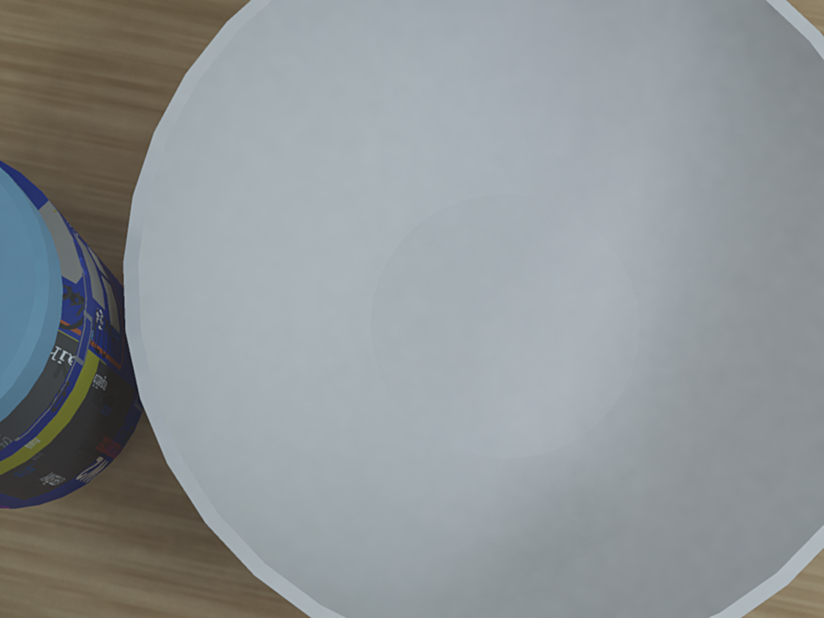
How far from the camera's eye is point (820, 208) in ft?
1.150

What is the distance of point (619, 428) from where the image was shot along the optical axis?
1.227ft

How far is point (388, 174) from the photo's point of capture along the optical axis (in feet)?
1.256

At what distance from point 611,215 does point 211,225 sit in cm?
9.8

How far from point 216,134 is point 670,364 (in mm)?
119

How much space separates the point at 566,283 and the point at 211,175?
0.090 m

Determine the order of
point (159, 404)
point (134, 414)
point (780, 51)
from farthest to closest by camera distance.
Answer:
point (134, 414) → point (780, 51) → point (159, 404)

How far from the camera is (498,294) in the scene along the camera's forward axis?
0.381 metres

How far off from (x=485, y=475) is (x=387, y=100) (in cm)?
9.1

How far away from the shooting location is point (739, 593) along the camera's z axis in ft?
1.024

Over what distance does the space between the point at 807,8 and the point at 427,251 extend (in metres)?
0.115

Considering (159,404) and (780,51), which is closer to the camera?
(159,404)

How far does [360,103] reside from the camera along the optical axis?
372mm

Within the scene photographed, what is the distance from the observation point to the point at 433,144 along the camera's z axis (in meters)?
0.383

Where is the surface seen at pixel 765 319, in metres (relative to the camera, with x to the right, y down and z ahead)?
(0.081, 0.002, 0.364)

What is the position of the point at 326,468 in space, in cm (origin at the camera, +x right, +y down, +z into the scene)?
(-1.9, 3.6, 36.2)

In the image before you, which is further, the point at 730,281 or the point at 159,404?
the point at 730,281

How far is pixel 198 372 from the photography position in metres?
0.343

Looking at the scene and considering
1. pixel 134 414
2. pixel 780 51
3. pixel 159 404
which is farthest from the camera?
pixel 134 414

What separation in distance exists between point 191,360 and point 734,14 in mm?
139

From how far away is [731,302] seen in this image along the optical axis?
37.1cm

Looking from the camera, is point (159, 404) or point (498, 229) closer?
point (159, 404)

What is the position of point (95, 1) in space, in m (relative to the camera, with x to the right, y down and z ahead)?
(-0.079, -0.077, 0.400)
